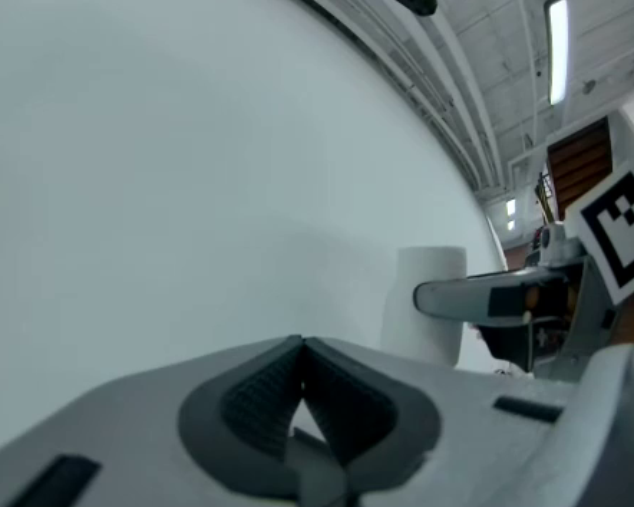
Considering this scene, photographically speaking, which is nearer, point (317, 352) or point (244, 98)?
point (317, 352)

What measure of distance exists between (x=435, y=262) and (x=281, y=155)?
26.7 cm

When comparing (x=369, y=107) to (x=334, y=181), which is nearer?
(x=334, y=181)

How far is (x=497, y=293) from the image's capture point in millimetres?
113

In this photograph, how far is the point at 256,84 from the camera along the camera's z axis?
1.037ft

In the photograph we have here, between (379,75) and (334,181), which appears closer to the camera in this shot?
(334,181)

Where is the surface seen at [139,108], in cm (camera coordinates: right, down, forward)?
(-21.2, -16.8, 17.8)

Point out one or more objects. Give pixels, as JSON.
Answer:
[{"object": "roll", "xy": [431, 339]}]

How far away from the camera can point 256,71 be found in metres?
0.326

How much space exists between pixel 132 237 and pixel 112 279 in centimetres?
4.3

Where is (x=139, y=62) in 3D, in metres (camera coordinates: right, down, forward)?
(-0.246, -0.259, 0.177)

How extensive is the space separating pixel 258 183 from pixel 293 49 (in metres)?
0.499

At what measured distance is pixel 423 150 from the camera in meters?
1.039

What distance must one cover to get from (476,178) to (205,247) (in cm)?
305.8

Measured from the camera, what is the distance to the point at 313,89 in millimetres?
442

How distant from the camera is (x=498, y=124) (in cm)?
159.1

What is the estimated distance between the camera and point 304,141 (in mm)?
363

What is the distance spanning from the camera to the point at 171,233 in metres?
0.190
